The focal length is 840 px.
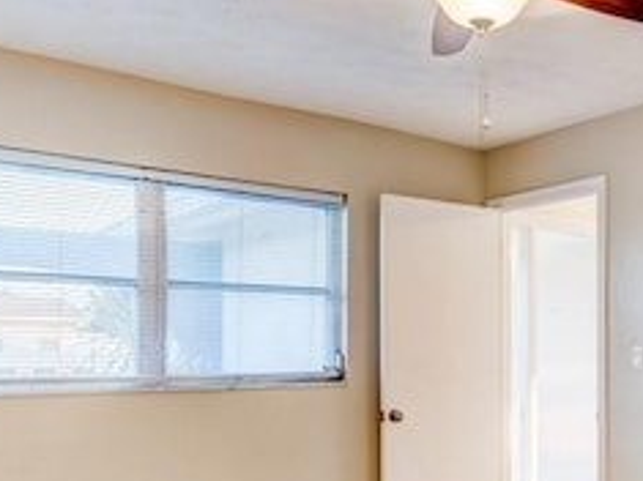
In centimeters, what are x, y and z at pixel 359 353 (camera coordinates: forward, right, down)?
(451, 22, 61)

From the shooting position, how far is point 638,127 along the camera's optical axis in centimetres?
408

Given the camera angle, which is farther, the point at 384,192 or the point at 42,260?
the point at 384,192

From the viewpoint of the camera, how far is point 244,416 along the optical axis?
414 centimetres

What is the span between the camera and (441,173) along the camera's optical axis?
4.96 metres

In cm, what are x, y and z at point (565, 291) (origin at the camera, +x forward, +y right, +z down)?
(633, 189, 39)

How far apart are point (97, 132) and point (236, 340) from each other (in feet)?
3.59

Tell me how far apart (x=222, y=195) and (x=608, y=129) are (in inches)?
77.2

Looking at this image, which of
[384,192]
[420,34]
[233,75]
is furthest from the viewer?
[384,192]

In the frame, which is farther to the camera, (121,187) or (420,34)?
(121,187)

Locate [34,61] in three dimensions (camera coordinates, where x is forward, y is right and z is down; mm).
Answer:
(3884, -1130, -701)

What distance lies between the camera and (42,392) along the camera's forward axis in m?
3.70

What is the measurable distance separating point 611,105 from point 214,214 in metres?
2.00

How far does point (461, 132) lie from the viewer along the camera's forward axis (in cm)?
476

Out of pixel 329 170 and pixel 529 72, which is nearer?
pixel 529 72

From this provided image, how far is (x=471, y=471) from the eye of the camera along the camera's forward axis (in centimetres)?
462

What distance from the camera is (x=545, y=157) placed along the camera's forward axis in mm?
4675

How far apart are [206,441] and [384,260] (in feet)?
4.28

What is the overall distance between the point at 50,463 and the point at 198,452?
0.63 m

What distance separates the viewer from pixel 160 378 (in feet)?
13.0

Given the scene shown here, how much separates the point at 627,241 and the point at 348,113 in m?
1.57

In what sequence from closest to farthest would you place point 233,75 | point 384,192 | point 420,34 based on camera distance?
point 420,34, point 233,75, point 384,192

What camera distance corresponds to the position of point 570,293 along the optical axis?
20.7 feet
